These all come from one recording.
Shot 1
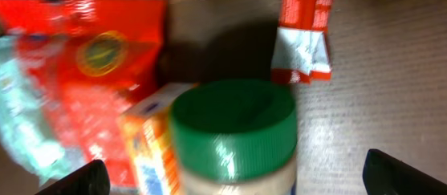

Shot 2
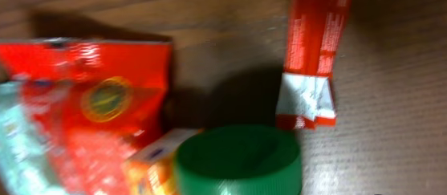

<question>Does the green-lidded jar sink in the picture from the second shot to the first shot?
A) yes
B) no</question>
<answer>B) no</answer>
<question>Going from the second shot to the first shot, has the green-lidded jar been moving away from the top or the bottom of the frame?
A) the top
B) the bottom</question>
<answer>B) the bottom</answer>
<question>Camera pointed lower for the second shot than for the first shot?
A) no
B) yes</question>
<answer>A) no</answer>
